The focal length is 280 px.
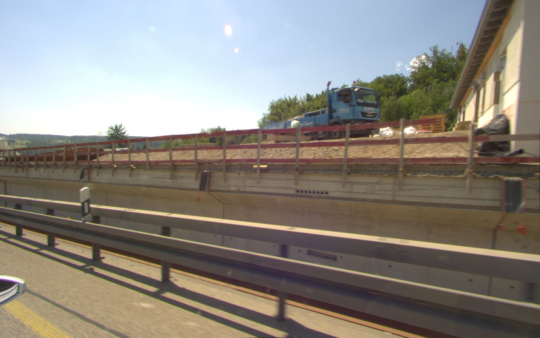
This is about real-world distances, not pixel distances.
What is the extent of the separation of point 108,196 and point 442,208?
1870 centimetres

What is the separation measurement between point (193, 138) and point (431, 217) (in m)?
9.44

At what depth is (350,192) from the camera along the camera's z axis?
878cm

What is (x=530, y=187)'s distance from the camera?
662cm

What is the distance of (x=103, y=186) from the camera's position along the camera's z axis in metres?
17.0

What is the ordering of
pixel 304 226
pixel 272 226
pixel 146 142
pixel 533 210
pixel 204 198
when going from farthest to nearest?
pixel 146 142
pixel 204 198
pixel 272 226
pixel 304 226
pixel 533 210

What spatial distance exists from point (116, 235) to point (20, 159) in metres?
18.3

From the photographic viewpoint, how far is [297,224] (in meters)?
11.0

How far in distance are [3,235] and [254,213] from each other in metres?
7.91

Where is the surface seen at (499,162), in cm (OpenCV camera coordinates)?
(565, -26, 679)

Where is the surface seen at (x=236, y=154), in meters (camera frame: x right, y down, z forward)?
(-1.66, -0.91, 13.59)

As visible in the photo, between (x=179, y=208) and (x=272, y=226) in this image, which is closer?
(x=272, y=226)

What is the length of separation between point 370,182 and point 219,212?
7.34 meters

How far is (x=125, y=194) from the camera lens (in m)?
17.1

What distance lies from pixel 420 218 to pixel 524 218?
7.78ft

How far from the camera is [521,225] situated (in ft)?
23.4

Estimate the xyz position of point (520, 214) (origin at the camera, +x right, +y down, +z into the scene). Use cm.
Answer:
(583, 90, 643)

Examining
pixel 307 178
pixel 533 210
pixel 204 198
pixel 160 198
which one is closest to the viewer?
pixel 533 210

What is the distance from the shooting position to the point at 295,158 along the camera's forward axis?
409 inches

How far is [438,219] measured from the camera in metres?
8.07

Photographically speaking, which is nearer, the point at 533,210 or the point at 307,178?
the point at 533,210

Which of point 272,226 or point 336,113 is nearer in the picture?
point 272,226

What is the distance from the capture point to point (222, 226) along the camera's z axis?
13.0 m
